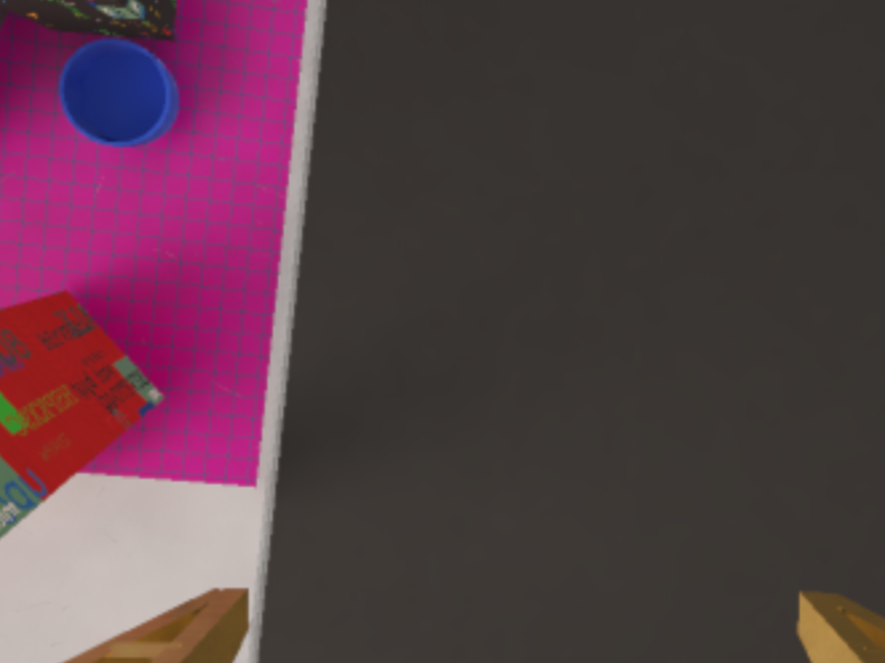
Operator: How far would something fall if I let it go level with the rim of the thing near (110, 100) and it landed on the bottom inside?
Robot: 0.019 m.
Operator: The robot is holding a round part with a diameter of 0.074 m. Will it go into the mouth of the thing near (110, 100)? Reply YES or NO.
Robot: NO.
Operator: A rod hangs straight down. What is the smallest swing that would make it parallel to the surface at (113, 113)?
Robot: 90 deg.
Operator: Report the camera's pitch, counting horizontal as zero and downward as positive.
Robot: 81 deg.
